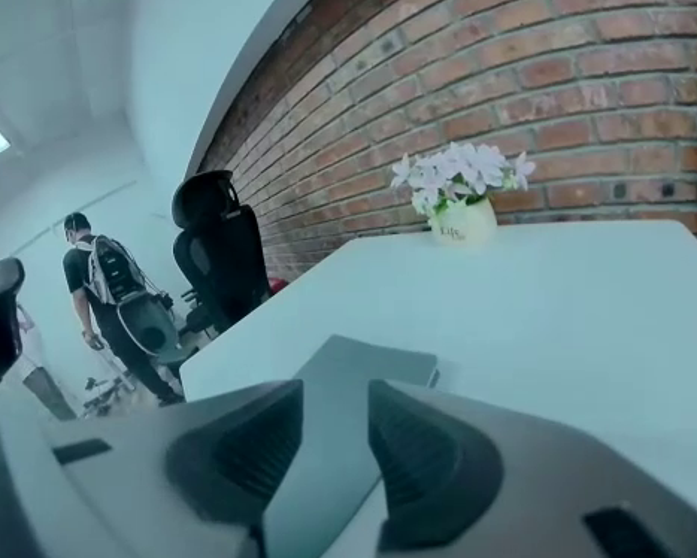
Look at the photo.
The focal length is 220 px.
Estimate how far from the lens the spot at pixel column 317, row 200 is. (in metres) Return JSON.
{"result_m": 0.807}
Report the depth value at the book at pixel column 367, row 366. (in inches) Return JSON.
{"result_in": 9.1}
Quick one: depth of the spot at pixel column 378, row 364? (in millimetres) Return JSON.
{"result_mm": 229}
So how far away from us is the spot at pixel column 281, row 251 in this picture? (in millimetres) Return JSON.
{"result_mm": 1214}
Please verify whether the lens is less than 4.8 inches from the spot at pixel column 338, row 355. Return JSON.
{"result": false}
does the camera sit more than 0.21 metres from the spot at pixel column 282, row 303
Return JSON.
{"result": true}
